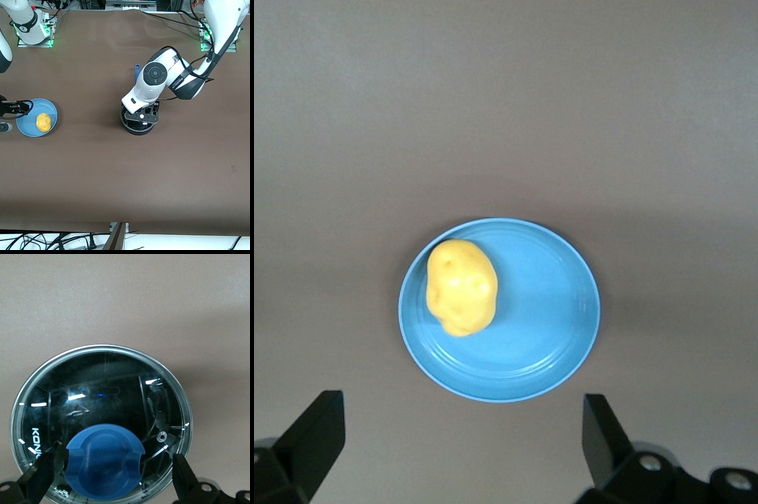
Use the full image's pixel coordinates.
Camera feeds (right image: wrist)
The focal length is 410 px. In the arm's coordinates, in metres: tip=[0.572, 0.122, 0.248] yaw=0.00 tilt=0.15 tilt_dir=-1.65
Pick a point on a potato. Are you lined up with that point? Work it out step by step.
Potato: pixel (461, 288)
Where the gripper would land: (482, 255)
Offset right in the picture ≈ -0.019 m
Offset up in the picture ≈ -0.025 m
Picture right, in the arm's axes = (cos(yaw), sin(yaw)) = (cos(0.00), sin(0.00)) = (1.000, 0.000)
Picture up, in the arm's axes = (-sin(yaw), cos(yaw)) = (0.000, 1.000)
Move = offset right × picture right + offset up × picture up = -0.019 × (1.000, 0.000) + (-0.025) × (0.000, 1.000) = (-0.019, -0.025) m
Target = tip + move = (0.572, 0.122) + (-0.019, -0.025) = (0.553, 0.097) m
Distance to move = √((-0.019)² + (-0.025)²) = 0.031 m
Lined up (within 0.02 m)? 0.031 ≥ 0.02, so no
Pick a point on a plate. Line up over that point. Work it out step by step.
Plate: pixel (561, 316)
Where the gripper would land: (482, 255)
Offset right in the picture ≈ 0.079 m
Offset up in the picture ≈ -0.073 m
Picture right, in the arm's axes = (cos(yaw), sin(yaw)) = (cos(0.00), sin(0.00)) = (1.000, 0.000)
Picture up, in the arm's axes = (-sin(yaw), cos(yaw)) = (0.000, 1.000)
Move = offset right × picture right + offset up × picture up = 0.079 × (1.000, 0.000) + (-0.073) × (0.000, 1.000) = (0.079, -0.073) m
Target = tip + move = (0.572, 0.122) + (0.079, -0.073) = (0.651, 0.049) m
Distance to move = √(0.079² + (-0.073)²) = 0.108 m
Lined up before the move (within 0.02 m)? 0.108 ≥ 0.02, so no
